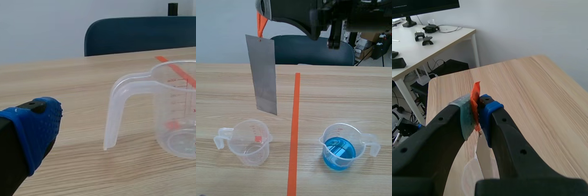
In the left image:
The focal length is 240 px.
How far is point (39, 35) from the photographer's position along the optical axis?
5.488 ft

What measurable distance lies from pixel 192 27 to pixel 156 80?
582 mm

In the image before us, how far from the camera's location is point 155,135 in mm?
299

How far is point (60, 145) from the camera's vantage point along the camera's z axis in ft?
0.99

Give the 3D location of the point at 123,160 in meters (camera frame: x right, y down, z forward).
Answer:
(0.028, 0.068, 0.264)

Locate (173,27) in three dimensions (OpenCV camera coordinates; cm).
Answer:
(23.9, -22.5, 75.6)

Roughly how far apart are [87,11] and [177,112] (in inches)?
67.12

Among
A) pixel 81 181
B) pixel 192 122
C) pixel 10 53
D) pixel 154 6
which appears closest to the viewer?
pixel 192 122

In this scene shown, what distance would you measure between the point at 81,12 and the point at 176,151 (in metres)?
1.68

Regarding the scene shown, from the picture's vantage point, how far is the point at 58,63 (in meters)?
0.63

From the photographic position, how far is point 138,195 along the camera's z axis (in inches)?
8.51

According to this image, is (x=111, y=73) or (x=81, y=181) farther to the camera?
(x=111, y=73)

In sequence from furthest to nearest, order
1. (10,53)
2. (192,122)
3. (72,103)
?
(10,53) → (72,103) → (192,122)

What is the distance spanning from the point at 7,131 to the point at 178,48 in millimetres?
673

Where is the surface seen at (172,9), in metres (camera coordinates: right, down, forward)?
(0.591, -0.708, 1.905)

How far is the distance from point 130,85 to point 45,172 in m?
0.13

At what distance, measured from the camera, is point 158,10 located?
211.7cm

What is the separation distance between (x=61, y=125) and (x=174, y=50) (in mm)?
457

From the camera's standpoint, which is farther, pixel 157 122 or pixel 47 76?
pixel 47 76

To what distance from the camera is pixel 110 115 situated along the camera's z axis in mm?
259

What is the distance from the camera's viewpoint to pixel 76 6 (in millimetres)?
1746

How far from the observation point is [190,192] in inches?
8.27

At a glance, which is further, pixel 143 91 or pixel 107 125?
pixel 107 125
